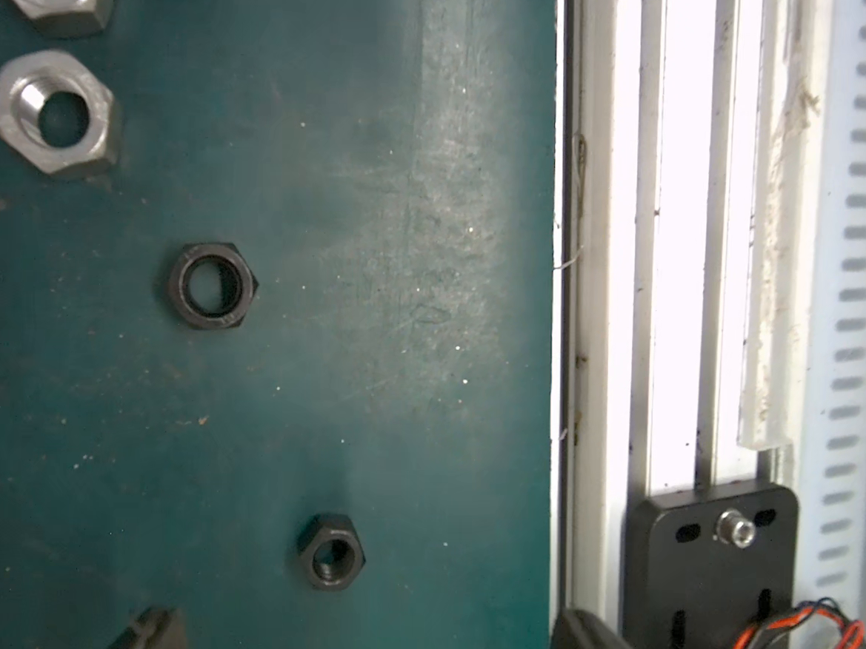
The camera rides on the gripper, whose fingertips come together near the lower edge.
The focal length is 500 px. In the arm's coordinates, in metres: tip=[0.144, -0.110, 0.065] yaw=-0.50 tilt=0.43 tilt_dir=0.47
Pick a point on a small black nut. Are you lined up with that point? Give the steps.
Small black nut: pixel (331, 561)
Going straight down, the gripper lands at: (324, 519)
Gap right in the picture ~ 0.002 m
Gap up in the picture ~ -0.014 m
Picture right, in the arm's axes = (cos(yaw), sin(yaw)) = (cos(-0.50), sin(-0.50)) = (0.878, -0.479)
Picture up, in the arm's axes = (-sin(yaw), cos(yaw)) = (0.479, 0.878)
Move = gap right * picture right + gap up * picture up = 0.002 * (0.878, -0.479) + (-0.014) * (0.479, 0.878) = (-0.005, -0.013) m
Goal = tip + move = (0.144, -0.110) + (-0.005, -0.013) = (0.139, -0.123) m
Distance to move = sqrt((-0.005)**2 + (-0.013)**2) = 0.014 m
Lined up (within 0.02 m)? 0.014 < 0.02, so yes
